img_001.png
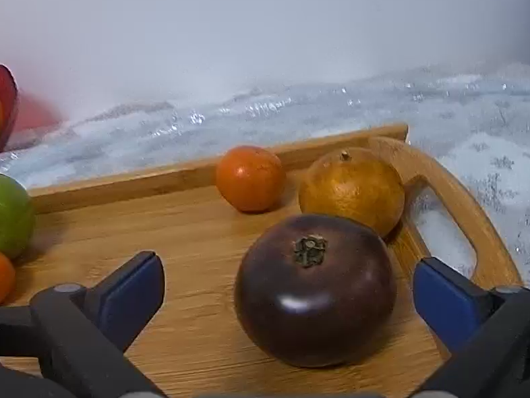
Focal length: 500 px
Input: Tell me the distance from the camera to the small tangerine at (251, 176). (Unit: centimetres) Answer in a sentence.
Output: The camera sees the small tangerine at (251, 176) at a depth of 28.8 centimeters.
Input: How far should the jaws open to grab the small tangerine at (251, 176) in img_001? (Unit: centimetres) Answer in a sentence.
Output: Side to side, the width of the small tangerine at (251, 176) in img_001 is about 4.4 centimeters.
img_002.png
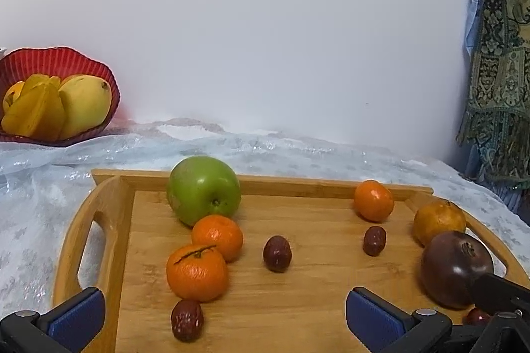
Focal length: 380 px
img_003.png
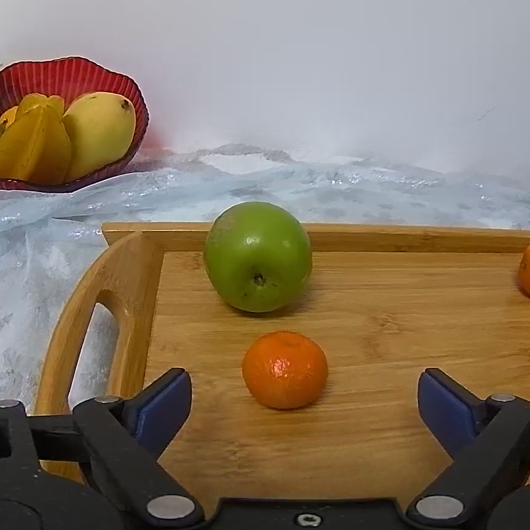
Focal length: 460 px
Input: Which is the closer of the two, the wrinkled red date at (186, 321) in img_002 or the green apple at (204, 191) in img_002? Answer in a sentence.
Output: Of the green apple at (204, 191) in img_002 and the wrinkled red date at (186, 321) in img_002, the one nearer the lens is the wrinkled red date.
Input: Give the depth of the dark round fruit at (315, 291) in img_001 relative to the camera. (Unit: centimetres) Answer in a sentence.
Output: From the lens, the dark round fruit at (315, 291) in img_001 is about 17.4 centimeters away.
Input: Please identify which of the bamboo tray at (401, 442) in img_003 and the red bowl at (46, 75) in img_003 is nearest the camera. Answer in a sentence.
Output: Measured from the camera, the closer of the bamboo tray at (401, 442) in img_003 and the red bowl at (46, 75) in img_003 is the bamboo tray.
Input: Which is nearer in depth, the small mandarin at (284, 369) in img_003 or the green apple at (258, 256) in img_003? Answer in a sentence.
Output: Of the small mandarin at (284, 369) in img_003 and the green apple at (258, 256) in img_003, nearest the camera position is the small mandarin.
